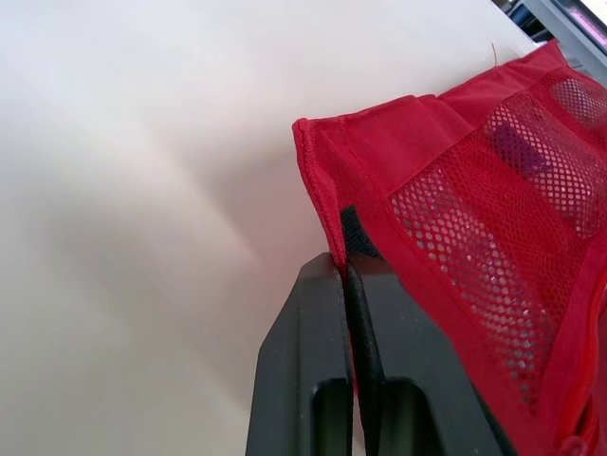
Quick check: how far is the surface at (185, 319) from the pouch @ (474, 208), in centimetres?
11.2 cm

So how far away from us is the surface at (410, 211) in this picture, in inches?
5.0 in

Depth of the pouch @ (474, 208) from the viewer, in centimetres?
14.4 cm

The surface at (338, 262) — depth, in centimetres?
8.5 cm

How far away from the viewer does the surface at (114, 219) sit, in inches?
4.3 in

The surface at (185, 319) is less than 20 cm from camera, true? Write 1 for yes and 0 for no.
1

